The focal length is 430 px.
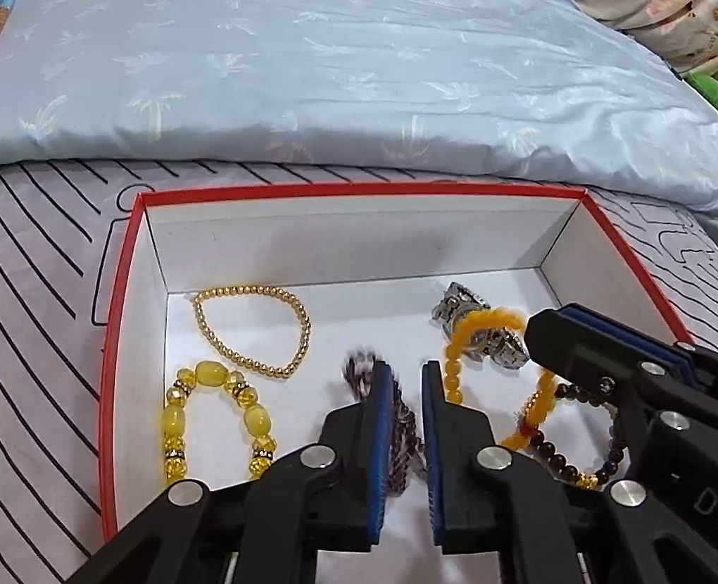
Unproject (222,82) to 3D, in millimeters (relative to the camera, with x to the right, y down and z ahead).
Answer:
(-103, -149, 277)

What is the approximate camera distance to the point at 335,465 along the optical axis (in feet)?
0.258

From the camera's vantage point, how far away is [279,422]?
0.177 metres

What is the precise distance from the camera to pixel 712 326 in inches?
9.82

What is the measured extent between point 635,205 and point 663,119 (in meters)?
0.237

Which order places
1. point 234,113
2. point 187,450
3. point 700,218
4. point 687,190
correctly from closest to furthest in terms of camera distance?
point 187,450 < point 234,113 < point 687,190 < point 700,218

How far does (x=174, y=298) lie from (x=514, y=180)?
26.0 centimetres

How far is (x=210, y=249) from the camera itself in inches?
7.50

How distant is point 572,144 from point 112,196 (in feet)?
1.149

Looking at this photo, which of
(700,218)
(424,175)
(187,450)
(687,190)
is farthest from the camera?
(700,218)

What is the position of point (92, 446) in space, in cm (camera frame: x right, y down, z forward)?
(-11.6, 6.7, 15.2)

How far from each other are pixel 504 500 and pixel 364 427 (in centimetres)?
3.6

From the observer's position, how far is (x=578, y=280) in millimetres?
228

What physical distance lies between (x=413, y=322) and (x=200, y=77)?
0.233m

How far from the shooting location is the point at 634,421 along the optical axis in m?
0.082

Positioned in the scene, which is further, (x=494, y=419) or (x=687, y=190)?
(x=687, y=190)

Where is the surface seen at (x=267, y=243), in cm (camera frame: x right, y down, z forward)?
(-4.2, -2.2, 19.6)

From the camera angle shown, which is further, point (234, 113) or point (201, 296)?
point (234, 113)

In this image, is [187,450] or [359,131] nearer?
[187,450]

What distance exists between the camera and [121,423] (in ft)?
0.377

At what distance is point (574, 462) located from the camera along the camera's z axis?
0.590ft

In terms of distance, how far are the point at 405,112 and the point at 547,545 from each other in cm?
28.9

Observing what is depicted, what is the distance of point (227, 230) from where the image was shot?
0.184 metres
